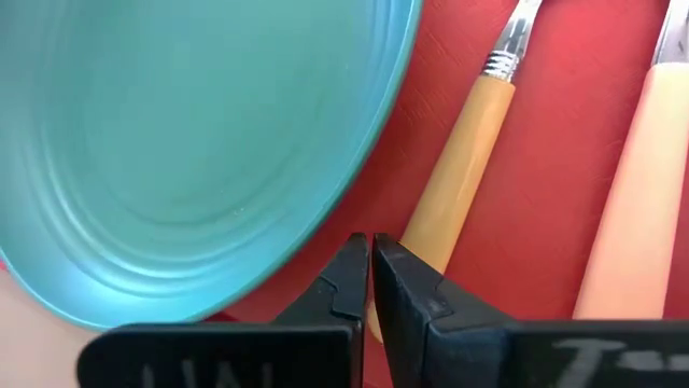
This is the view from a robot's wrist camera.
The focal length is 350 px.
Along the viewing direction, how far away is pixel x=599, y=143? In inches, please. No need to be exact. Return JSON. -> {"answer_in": 4}
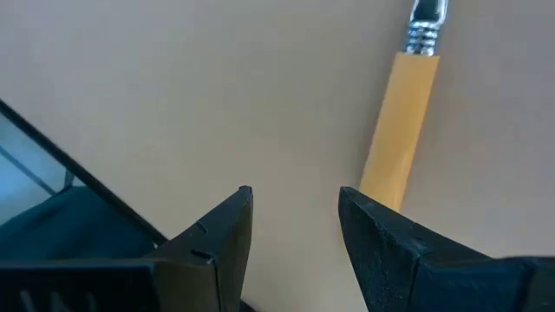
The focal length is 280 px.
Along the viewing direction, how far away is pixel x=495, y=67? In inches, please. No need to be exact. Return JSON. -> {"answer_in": 4}
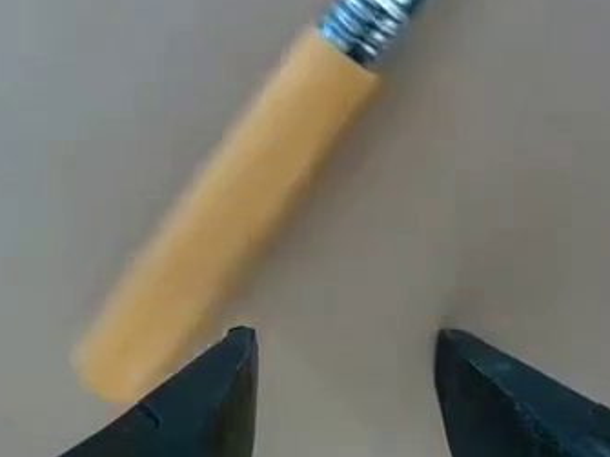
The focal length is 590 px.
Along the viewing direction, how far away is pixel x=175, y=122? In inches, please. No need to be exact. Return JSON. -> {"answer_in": 4}
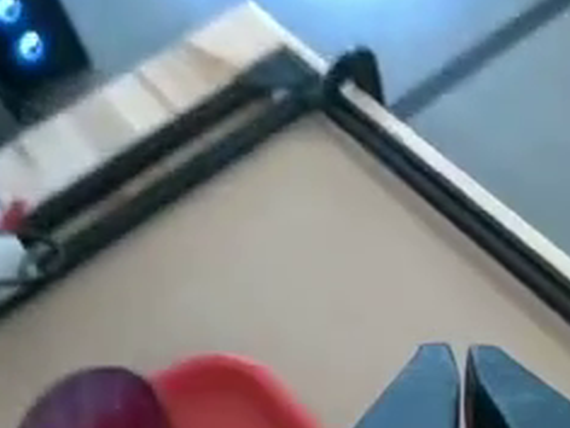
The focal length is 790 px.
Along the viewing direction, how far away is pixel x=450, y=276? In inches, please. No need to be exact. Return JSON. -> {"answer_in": 23}
